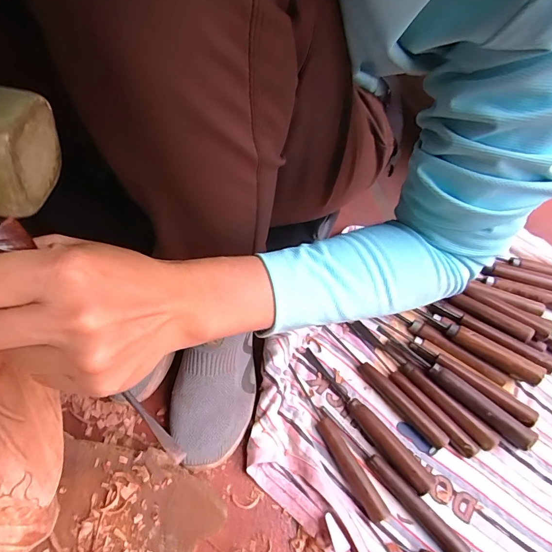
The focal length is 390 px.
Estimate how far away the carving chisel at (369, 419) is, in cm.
41.3
